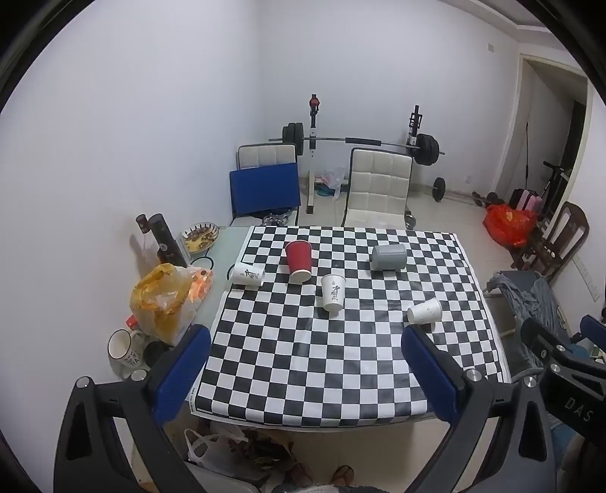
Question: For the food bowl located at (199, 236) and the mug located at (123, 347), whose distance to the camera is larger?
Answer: The food bowl.

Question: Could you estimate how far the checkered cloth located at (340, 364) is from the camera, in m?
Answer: 0.538 m.

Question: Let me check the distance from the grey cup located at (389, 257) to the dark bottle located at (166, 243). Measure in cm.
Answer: 69.3 cm.

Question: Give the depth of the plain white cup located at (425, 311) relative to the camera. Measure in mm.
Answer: 572 mm.

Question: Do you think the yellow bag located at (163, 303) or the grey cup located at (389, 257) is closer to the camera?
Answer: The yellow bag.

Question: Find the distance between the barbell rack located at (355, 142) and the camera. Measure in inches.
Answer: 76.5 in.

